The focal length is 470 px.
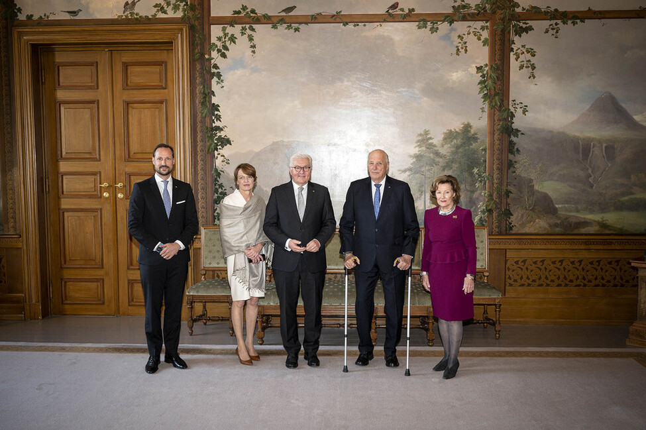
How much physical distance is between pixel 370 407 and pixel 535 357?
1.77 metres

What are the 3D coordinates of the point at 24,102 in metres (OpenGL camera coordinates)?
(-3.27, 1.23, -5.12)

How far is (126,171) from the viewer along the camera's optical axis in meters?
5.34

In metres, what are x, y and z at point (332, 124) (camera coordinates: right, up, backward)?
(0.11, 0.98, -5.07)

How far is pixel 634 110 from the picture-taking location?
4969 millimetres

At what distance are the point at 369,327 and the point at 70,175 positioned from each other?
12.8ft

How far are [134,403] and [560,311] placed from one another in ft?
14.1

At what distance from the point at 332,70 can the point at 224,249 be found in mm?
2415

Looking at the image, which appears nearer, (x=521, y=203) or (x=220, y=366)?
(x=220, y=366)

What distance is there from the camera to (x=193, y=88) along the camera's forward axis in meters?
5.09

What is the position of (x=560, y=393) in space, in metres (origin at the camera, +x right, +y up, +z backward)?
(1.62, -1.22, -3.20)

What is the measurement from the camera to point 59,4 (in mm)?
5059

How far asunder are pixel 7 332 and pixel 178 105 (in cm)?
288

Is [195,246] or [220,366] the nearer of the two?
[220,366]

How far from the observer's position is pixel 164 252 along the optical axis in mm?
3459

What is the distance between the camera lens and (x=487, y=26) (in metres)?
4.96

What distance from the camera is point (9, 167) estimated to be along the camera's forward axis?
5180 mm

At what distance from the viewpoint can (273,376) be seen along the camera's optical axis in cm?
351

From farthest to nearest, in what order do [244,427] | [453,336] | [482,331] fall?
1. [482,331]
2. [453,336]
3. [244,427]

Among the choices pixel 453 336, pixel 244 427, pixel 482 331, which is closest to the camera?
pixel 244 427

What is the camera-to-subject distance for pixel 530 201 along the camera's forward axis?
16.5ft

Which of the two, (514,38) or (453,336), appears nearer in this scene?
(453,336)

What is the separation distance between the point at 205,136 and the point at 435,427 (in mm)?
3751
